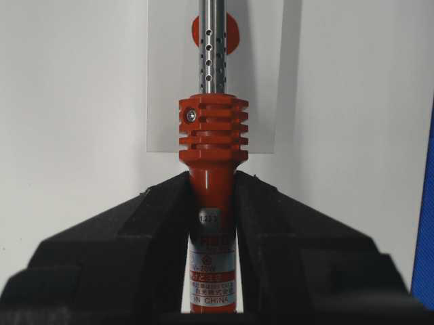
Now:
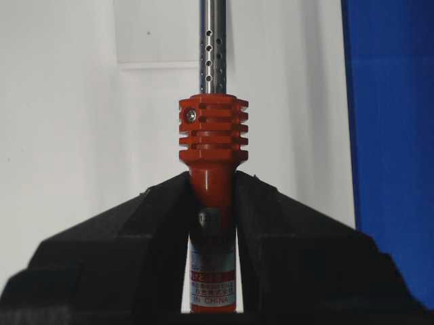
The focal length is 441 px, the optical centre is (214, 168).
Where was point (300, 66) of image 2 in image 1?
[372, 153]
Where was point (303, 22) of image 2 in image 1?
[384, 98]
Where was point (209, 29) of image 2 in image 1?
moved
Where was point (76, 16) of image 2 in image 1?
[96, 76]
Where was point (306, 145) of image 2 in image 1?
hidden
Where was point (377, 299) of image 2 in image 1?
on the gripper
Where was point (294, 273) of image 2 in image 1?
on the gripper
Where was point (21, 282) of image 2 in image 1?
on the gripper
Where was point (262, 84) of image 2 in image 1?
[322, 173]
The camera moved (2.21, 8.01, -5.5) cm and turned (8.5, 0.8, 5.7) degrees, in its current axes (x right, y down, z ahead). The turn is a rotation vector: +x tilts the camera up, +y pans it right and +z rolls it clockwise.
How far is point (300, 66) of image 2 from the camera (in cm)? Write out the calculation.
In image 1: (372, 153)
Lens distortion: small
Without the rotation = (372, 153) rotated by (-8.5, -0.8, -5.7) degrees = (367, 203)
Disparity in y = 203 − 66 = 137 px
Pixels from centre = 203 − 168 = 35 px
Depth = (focal length × move down − pixels from centre × move ahead) ÷ disparity = (441 × 8.01 − 35 × (-5.5)) ÷ 137 = (3532.41 − (-192.5)) ÷ 137 = 3724.91 ÷ 137 = 27.2 cm
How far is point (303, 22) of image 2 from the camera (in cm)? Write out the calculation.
In image 1: (384, 98)
Lens distortion: small
Without the rotation = (384, 98) rotated by (-8.5, -0.8, -5.7) degrees = (370, 148)
Disparity in y = 148 − 22 = 126 px
Pixels from centre = 148 − 168 = -20 px
Depth = (focal length × move down − pixels from centre × move ahead) ÷ disparity = (441 × 8.01 − (-20) × (-5.5)) ÷ 126 = (3532.41 − 110) ÷ 126 = 3422.41 ÷ 126 = 27.2 cm
